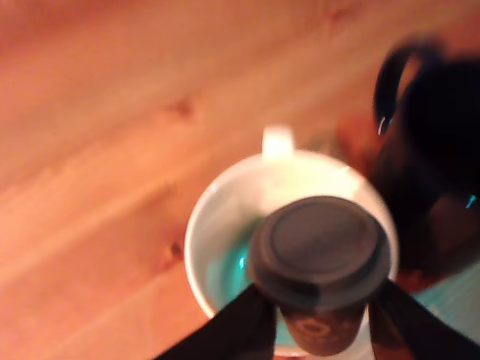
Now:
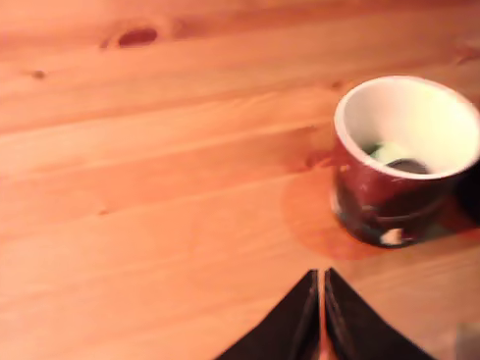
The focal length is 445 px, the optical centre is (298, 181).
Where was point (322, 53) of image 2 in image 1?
[150, 56]
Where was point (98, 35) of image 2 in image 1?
out of view
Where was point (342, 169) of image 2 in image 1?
hidden
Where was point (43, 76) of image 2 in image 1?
out of view
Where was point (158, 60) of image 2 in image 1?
out of view
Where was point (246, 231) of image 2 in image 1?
out of view
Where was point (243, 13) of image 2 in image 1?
[18, 11]
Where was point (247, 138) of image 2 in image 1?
[77, 238]
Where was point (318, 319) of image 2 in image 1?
on the gripper
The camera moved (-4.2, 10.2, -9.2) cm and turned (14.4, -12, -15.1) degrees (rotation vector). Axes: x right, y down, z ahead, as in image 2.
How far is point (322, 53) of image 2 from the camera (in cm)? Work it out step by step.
Match in image 1: (150, 56)
Lens distortion: small
Without the rotation = (150, 56) rotated by (-14.4, 12, 15.1) degrees = (272, 153)
Shift in y = 153 - 53 = 100 px
Pixels from centre = 153 - 181 = -28 px
Depth = (focal length × move down - pixels from centre × move ahead) / shift = (445 × 10.2 - (-28) × (-9.2)) / 100 = (4539 - 257.6) / 100 = 4281.4 / 100 = 42.8 cm
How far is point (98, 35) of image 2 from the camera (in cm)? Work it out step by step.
Match in image 1: out of view, so can't triangulate
Depth by eye ≈ 41.7 cm
